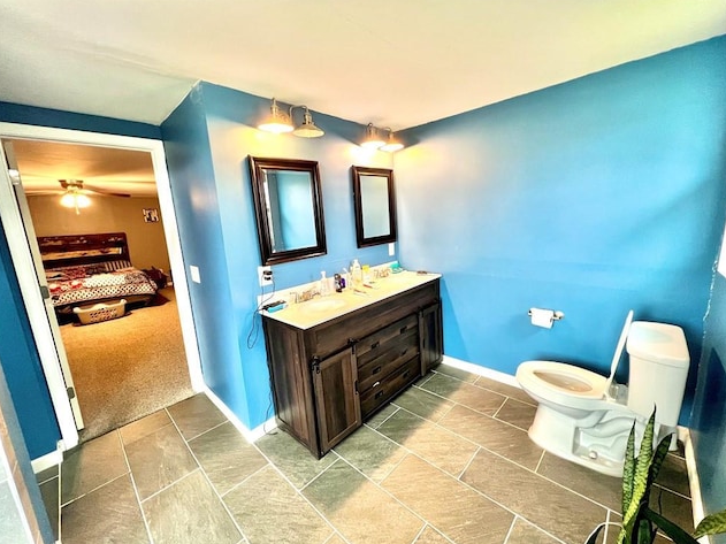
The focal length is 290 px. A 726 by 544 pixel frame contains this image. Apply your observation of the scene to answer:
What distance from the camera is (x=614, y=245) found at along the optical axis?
6.07ft

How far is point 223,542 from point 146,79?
94.0 inches

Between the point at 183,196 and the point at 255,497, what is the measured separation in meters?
2.01

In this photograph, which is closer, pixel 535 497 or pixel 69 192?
pixel 535 497

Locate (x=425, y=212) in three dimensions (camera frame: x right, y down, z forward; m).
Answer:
(0.58, -0.56, 2.70)

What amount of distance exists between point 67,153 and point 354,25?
311 centimetres

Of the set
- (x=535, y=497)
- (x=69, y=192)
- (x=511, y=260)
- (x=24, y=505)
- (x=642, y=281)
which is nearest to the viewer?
(x=24, y=505)

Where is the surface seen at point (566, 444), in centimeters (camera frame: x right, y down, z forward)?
(122, 103, 174)

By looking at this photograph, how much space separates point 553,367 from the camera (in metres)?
1.98

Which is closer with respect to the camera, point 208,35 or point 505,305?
point 208,35

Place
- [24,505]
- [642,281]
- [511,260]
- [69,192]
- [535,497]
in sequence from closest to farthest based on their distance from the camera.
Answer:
[24,505], [535,497], [642,281], [511,260], [69,192]

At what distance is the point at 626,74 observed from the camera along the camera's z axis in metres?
1.68

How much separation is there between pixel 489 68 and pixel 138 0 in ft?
5.41

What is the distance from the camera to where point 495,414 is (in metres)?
2.10

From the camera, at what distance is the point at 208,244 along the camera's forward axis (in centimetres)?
195

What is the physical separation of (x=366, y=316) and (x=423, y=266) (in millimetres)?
1075

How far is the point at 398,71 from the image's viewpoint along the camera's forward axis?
1.63 m

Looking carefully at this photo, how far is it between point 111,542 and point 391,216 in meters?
2.79

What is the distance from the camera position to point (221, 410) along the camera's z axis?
92.0 inches

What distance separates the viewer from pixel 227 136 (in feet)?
5.71

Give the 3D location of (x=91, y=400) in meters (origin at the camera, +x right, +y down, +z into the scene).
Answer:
(-2.37, 1.12, 2.53)

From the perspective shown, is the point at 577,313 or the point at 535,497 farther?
the point at 577,313

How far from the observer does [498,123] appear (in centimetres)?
218
